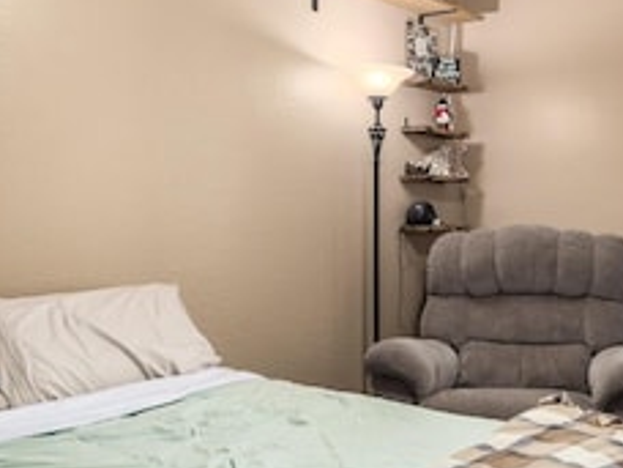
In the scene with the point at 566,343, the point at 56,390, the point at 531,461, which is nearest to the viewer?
the point at 531,461

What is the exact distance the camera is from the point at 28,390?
2.42 meters

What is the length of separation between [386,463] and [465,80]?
3.12 metres

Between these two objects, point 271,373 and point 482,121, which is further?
point 482,121

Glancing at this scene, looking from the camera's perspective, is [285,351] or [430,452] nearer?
[430,452]

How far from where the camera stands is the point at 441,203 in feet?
14.6

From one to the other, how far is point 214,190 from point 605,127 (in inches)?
79.0

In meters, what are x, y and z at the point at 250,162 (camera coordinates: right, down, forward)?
(-0.24, -0.31, 3.53)

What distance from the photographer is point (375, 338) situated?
13.1ft

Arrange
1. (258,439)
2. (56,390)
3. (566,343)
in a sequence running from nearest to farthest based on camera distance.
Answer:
1. (258,439)
2. (56,390)
3. (566,343)

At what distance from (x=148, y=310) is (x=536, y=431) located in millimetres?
1480

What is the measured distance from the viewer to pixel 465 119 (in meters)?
4.50

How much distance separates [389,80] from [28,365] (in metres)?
2.03

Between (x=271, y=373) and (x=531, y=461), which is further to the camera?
(x=271, y=373)

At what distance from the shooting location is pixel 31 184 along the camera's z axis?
9.41 feet

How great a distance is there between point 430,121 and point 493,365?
150 centimetres

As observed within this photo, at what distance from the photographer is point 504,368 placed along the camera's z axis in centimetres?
349

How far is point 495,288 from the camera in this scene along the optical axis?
3673 mm

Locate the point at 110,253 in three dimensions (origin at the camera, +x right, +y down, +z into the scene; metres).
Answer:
(-0.71, 0.06, 3.07)

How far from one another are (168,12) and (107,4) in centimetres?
25

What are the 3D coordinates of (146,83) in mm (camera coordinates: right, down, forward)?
(-607, -578, 3165)

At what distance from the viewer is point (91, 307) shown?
8.93 feet

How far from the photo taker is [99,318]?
2.70 meters
